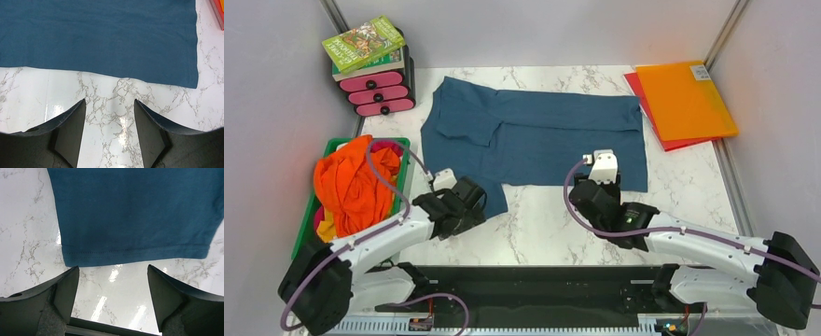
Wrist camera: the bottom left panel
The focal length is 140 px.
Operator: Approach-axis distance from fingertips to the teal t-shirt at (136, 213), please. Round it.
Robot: 5 cm
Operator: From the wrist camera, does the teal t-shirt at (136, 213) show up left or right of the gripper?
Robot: right
